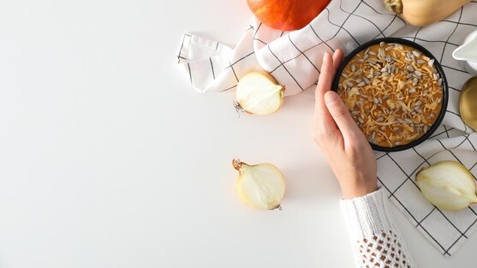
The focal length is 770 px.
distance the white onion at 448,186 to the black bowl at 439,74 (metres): 0.133
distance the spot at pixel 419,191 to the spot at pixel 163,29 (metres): 0.372
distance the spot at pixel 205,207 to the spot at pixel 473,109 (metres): 0.345
